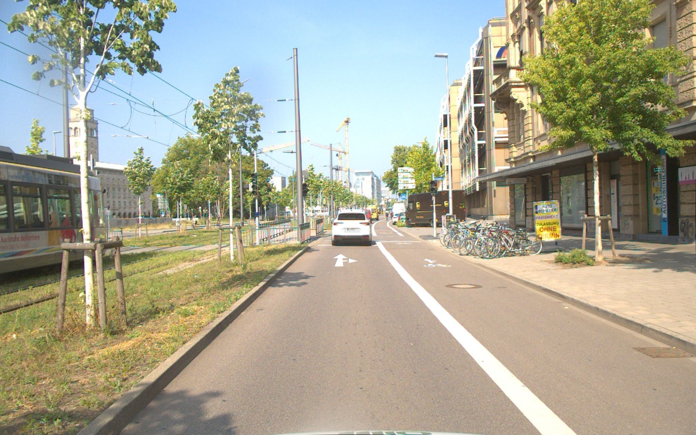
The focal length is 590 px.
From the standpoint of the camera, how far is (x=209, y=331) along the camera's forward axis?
6.89m

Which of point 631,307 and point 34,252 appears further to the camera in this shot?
point 34,252

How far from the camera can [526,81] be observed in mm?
16253

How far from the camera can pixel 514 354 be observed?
21.0 ft

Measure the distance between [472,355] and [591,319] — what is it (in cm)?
299

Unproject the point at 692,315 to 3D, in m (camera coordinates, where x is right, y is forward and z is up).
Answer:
(4.55, 7.85, -1.30)

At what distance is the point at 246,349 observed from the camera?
657 cm

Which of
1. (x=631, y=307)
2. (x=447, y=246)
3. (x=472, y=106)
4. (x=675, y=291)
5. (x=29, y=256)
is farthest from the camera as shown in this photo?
(x=472, y=106)

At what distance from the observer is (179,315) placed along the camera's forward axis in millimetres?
8114

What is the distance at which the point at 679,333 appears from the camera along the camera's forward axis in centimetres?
696

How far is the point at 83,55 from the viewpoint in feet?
23.9

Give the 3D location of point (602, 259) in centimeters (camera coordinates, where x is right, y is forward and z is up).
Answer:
(639, 1506, -111)

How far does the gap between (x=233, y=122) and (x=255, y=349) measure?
436 inches

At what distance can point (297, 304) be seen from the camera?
9.69 metres

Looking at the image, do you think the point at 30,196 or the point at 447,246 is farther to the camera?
the point at 447,246

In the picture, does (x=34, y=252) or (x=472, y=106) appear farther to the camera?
(x=472, y=106)

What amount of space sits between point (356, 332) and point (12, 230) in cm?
1145

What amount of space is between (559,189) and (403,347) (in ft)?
82.0

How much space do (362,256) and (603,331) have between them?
12.9 meters

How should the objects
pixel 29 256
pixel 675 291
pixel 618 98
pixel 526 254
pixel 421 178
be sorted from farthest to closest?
1. pixel 421 178
2. pixel 526 254
3. pixel 29 256
4. pixel 618 98
5. pixel 675 291

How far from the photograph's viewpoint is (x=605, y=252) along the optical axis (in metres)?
17.2

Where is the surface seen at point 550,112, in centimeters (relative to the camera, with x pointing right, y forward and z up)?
(504, 1498, 246)

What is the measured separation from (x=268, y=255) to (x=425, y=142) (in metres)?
42.1
